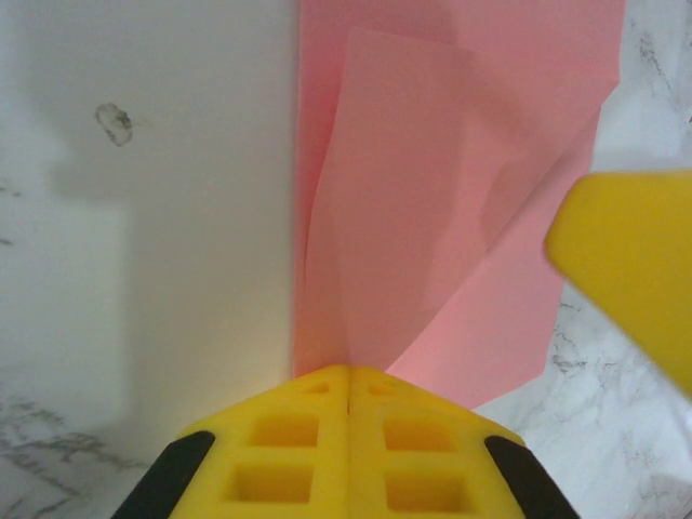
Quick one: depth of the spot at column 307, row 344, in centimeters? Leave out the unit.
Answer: 8.5
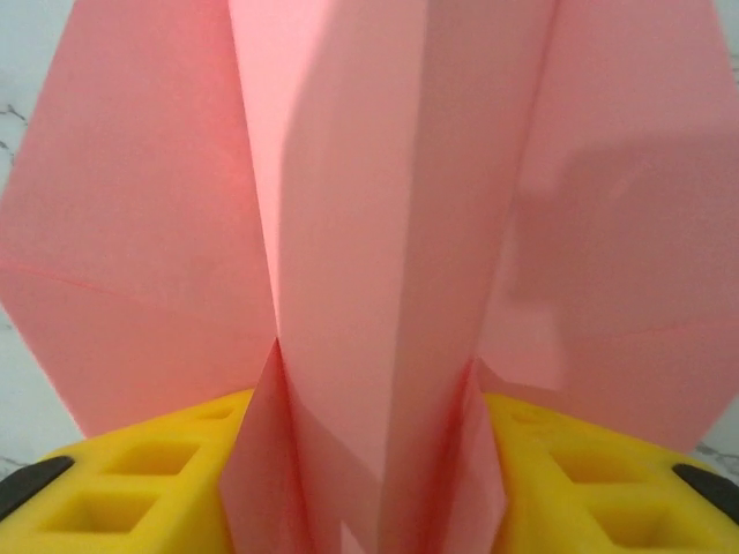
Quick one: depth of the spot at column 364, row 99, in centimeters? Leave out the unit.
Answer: 6.8
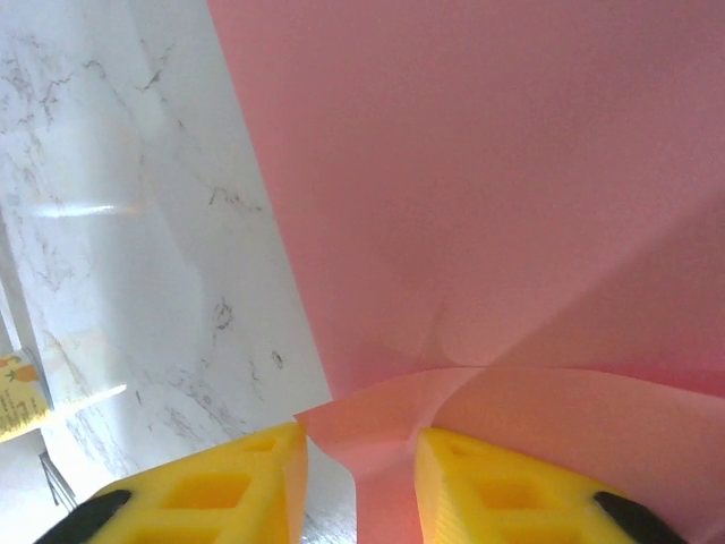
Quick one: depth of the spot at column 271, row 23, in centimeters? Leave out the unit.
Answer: 8.9
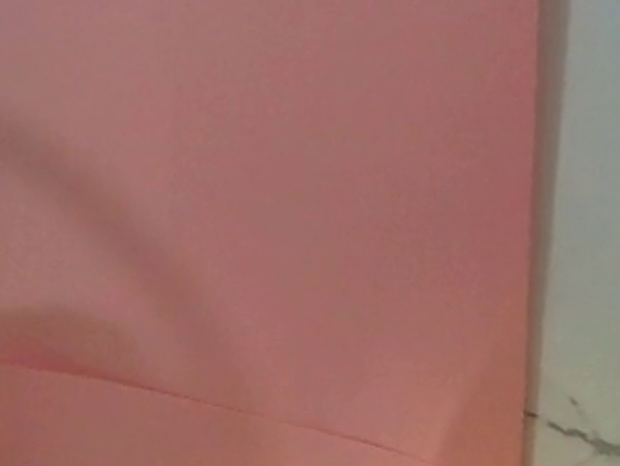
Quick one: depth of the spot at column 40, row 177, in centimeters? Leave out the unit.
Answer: 12.6
